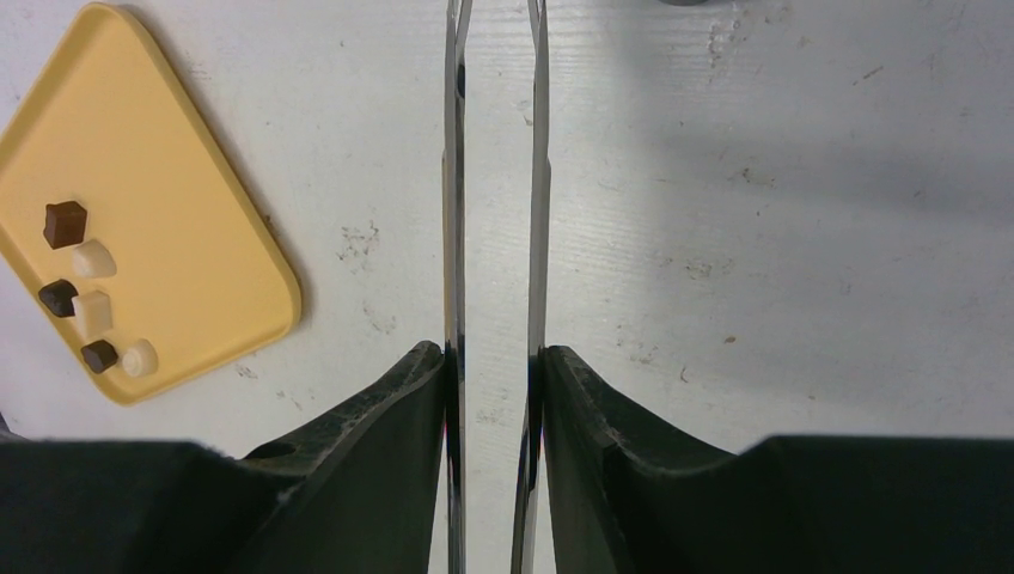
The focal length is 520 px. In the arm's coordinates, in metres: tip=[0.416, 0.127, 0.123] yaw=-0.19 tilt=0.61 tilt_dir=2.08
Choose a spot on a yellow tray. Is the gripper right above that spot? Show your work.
Yellow tray: pixel (107, 144)
Spot straight below the gripper: (592, 238)
Gap right in the image ≈ -0.339 m
Gap up in the image ≈ 0.024 m
Image right, in the arm's axes = (cos(yaw), sin(yaw)) = (cos(-0.19), sin(-0.19)) = (0.982, -0.189)
Image up, in the arm's axes = (-sin(yaw), cos(yaw)) = (0.189, 0.982)
Move = gap right × image right + gap up × image up = -0.339 × (0.982, -0.189) + 0.024 × (0.189, 0.982) = (-0.328, 0.088) m
Target = tip + move = (0.416, 0.127) + (-0.328, 0.088) = (0.088, 0.215) m
Distance to move = √((-0.328)² + 0.088²) = 0.340 m
Lined up (within 0.02 m)? 0.340 ≥ 0.02, so no
